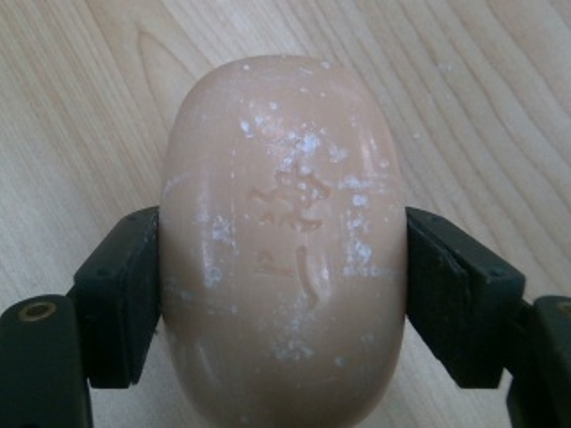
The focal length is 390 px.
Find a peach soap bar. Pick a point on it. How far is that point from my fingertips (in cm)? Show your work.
Where the fingertips would meet: pixel (279, 236), depth: about 11.2 cm
Peach soap bar: pixel (282, 232), depth: about 7.7 cm
Forward = object depth - fingertip depth = 7.7 - 11.2 = -3.5 cm
Right of the fingertips: about -0.2 cm
Down from the fingertips: about -0.3 cm
Distance = sqrt(forward^2 + right^2 + down^2) = sqrt((-3.5)^2 + (-0.2)^2 + (-0.3)^2) = 3.5 cm
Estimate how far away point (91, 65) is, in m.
0.135
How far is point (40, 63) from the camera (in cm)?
13.5
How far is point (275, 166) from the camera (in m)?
0.079
